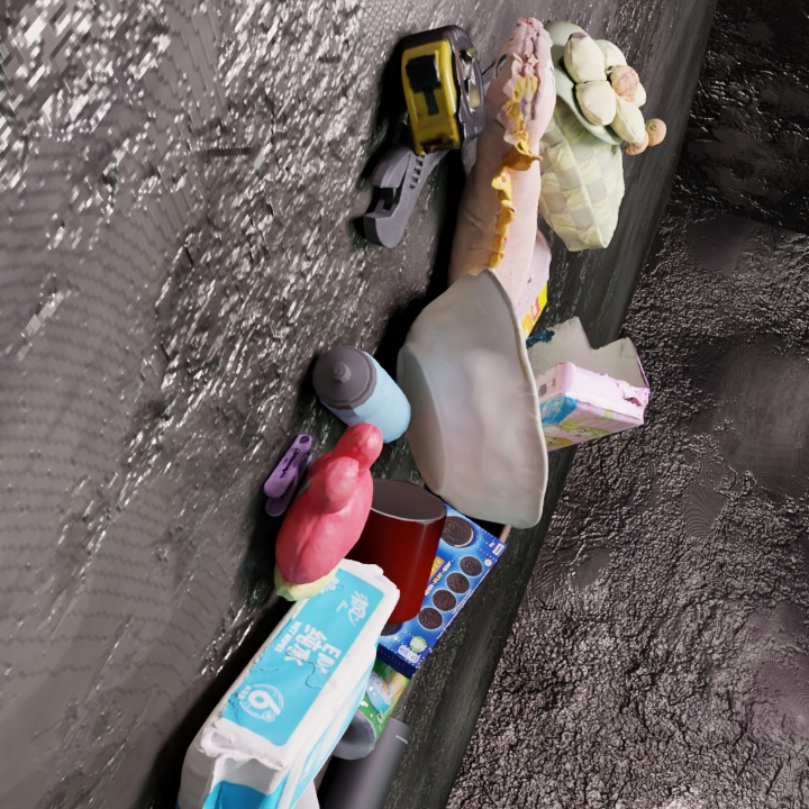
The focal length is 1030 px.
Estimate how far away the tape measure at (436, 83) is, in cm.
57.4
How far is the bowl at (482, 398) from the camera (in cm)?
74.1
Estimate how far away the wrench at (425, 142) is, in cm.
67.6
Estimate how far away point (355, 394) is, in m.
0.614
